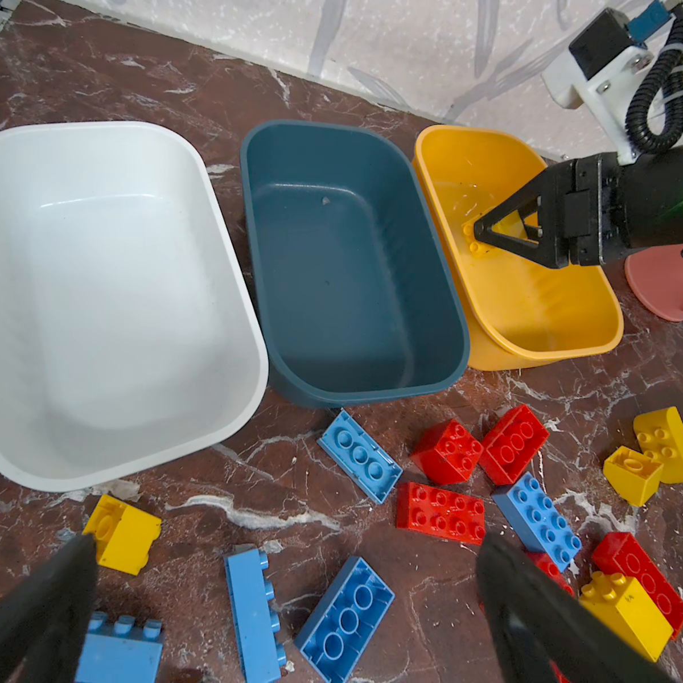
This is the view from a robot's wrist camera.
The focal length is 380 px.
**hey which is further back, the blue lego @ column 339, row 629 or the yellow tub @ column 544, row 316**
The yellow tub

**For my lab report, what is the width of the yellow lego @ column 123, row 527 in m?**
0.043 m

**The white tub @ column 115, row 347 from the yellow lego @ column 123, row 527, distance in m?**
0.123 m

